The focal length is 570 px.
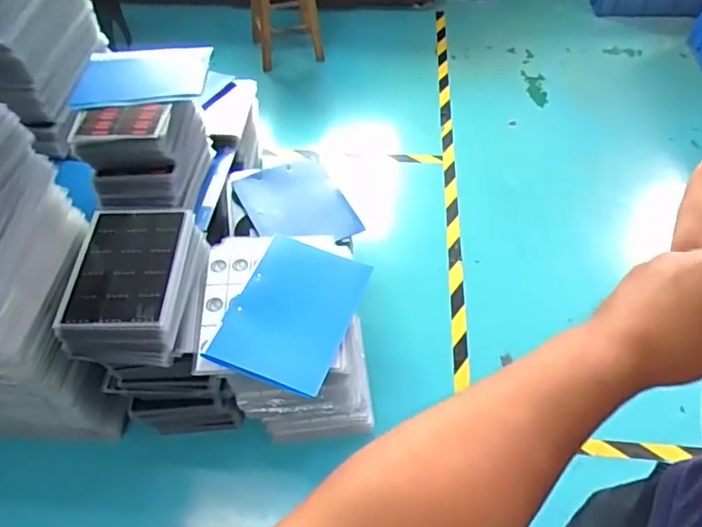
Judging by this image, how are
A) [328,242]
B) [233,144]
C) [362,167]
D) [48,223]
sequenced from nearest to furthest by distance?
1. [48,223]
2. [328,242]
3. [233,144]
4. [362,167]

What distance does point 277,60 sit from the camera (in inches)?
91.16

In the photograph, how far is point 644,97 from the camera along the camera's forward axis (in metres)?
2.051

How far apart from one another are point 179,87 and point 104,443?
87.2cm

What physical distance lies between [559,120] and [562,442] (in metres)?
1.917

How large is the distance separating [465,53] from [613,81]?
1.882 feet

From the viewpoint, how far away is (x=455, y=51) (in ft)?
7.564

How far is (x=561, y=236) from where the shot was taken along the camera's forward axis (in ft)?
5.471

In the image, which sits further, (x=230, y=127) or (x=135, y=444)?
(x=230, y=127)

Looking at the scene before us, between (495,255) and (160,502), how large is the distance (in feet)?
3.757

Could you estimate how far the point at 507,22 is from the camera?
244.4 centimetres

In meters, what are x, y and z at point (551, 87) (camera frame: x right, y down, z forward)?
(0.749, -0.657, 2.117)

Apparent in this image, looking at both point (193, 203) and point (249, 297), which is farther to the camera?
point (193, 203)

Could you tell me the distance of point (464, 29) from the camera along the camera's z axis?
240.7 centimetres

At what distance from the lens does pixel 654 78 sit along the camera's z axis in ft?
6.929

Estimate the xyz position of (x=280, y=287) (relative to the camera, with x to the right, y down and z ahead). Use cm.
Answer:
(-14.1, 4.8, 113.2)

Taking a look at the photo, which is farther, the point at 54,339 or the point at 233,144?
the point at 233,144

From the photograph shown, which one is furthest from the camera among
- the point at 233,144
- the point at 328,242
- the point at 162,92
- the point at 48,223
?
the point at 233,144

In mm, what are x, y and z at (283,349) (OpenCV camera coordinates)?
(-129, 164, 1083)

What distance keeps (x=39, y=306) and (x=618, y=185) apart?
63.41 inches

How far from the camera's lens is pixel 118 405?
1.243 m

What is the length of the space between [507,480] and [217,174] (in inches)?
53.11

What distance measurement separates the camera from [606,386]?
0.316 m
